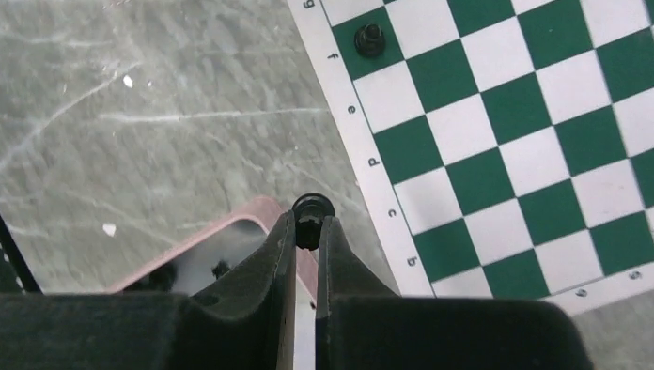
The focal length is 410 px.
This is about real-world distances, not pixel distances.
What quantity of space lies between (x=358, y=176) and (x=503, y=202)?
98 mm

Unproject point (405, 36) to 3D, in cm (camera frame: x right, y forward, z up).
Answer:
(5.0, 25.9, 9.6)

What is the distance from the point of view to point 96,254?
0.299m

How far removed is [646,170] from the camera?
0.264 m

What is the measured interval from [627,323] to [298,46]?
0.295 m

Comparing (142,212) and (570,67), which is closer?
(570,67)

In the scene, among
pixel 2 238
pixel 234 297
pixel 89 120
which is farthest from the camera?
pixel 2 238

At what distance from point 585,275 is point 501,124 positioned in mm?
120

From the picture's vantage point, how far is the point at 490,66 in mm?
259

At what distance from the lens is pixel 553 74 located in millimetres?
257

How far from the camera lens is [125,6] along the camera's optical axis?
26.8 cm

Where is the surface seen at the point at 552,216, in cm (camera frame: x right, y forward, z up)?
(15.1, 27.3, -2.1)

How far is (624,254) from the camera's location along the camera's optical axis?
0.274 metres

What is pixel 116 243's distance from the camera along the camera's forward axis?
0.972 feet

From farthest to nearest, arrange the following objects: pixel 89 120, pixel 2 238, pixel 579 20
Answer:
1. pixel 2 238
2. pixel 89 120
3. pixel 579 20

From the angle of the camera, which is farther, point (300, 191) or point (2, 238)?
point (2, 238)

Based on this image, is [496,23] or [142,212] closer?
[496,23]

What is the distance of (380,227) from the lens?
11.07 inches

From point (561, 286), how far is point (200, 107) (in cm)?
27.6

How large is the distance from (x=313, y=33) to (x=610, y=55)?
0.189 m

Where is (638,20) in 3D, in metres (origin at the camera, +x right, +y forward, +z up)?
(0.194, 0.249, 0.103)

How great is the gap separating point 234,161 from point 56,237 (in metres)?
0.147

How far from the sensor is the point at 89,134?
0.284 metres
